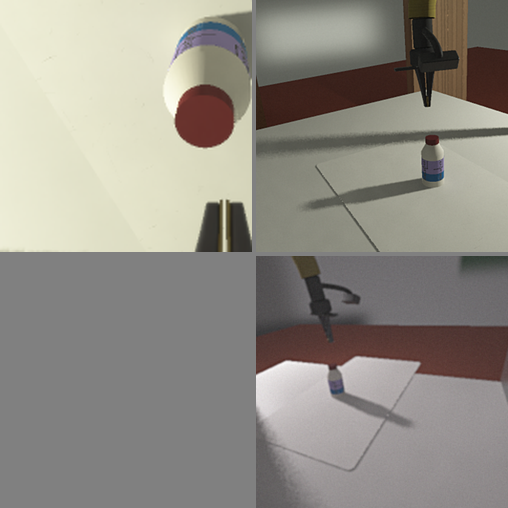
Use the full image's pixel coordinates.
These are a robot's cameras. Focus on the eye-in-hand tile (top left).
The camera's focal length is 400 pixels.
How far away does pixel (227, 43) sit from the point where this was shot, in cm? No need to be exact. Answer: 23 centimetres
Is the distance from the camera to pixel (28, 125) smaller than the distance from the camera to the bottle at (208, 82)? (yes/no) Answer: no
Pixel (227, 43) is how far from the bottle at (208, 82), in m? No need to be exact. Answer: 0.04 metres
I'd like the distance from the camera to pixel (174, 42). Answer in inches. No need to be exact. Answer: 12 inches
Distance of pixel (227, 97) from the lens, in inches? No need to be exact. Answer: 8 inches
